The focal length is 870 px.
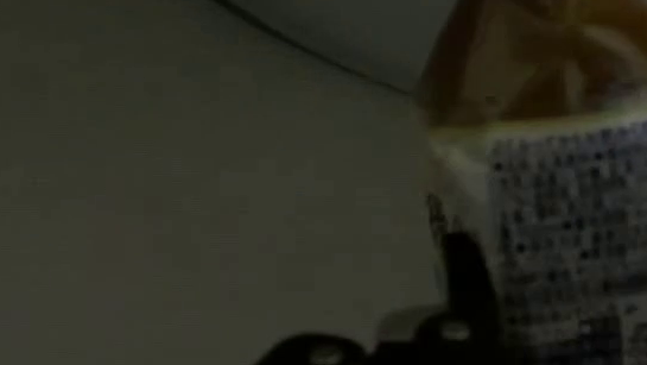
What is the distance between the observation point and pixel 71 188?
16.39 inches

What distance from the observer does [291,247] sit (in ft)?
1.386

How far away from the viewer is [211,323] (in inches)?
16.49

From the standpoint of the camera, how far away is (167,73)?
42.0cm

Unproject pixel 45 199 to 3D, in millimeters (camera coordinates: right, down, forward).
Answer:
(-124, 8, 415)

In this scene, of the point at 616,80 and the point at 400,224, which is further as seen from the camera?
the point at 400,224

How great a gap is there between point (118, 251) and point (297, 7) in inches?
5.96

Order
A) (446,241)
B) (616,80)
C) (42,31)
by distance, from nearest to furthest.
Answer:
(616,80) < (446,241) < (42,31)

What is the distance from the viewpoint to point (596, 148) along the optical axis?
132 millimetres

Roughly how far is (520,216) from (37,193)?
32.1 cm

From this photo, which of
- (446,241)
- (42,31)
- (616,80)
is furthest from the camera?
(42,31)

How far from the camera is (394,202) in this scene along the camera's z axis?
42.6 centimetres

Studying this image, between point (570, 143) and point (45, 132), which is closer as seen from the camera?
point (570, 143)

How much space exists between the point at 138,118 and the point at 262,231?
77mm

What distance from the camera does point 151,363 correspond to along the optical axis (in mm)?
417

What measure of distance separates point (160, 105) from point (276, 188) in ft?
0.214

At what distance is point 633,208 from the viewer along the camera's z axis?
133 millimetres

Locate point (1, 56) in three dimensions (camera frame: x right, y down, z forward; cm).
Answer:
(-14.2, -5.6, 41.5)

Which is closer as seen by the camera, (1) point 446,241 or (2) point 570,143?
(2) point 570,143

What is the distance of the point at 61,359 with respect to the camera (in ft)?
1.359

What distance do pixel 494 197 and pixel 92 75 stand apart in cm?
31.4

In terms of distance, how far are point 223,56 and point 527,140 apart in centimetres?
30.2

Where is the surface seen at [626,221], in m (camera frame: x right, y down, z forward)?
(0.048, 0.006, 0.133)
